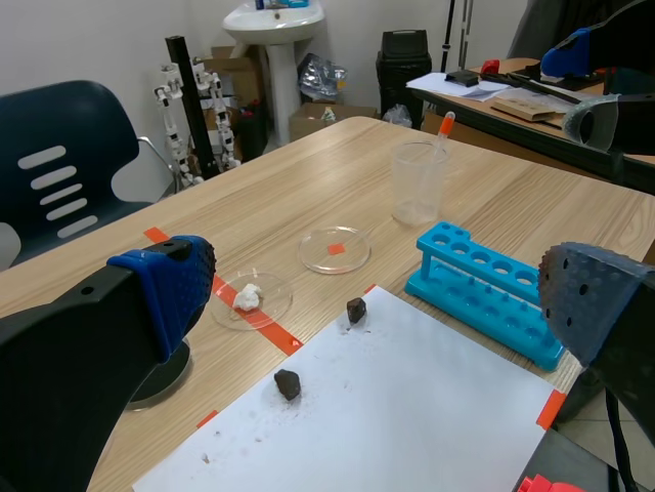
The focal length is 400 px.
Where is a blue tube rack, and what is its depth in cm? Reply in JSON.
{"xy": [472, 291], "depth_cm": 42.2}
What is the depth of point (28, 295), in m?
0.480
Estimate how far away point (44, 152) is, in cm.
97.1
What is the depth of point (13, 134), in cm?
91.7
